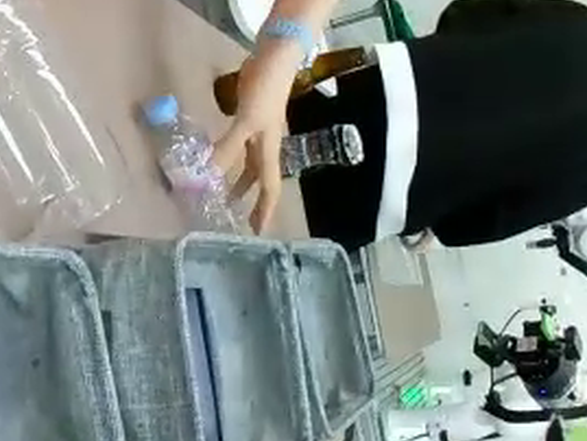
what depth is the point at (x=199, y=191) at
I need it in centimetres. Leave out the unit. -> 77.8
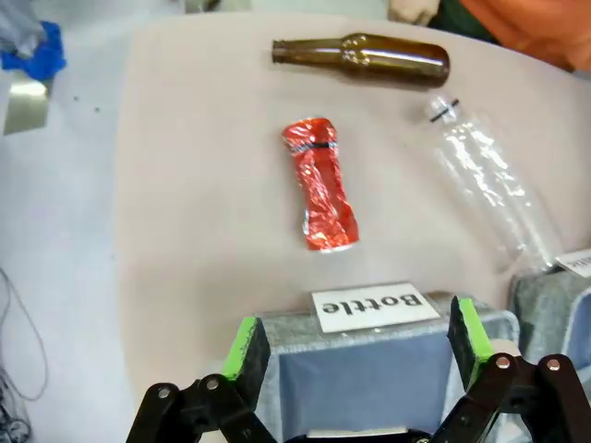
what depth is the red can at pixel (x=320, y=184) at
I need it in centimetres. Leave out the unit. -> 30.1
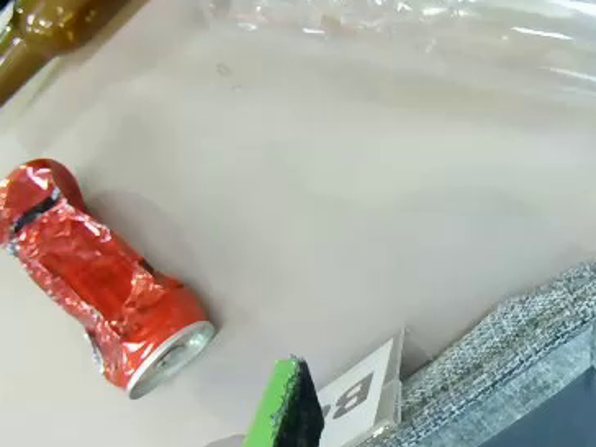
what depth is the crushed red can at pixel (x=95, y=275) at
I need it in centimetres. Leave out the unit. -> 25.9
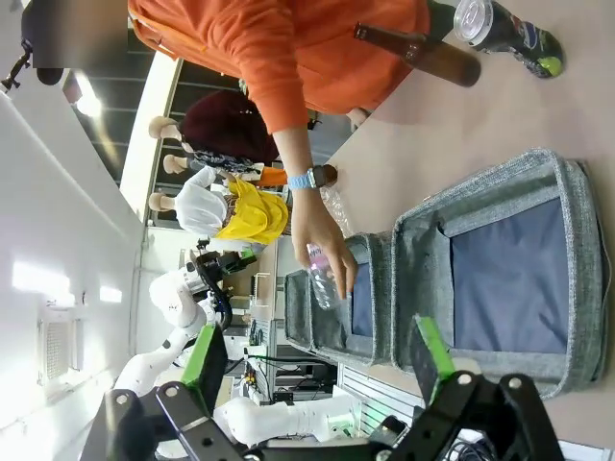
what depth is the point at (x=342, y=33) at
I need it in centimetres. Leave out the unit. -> 58.5
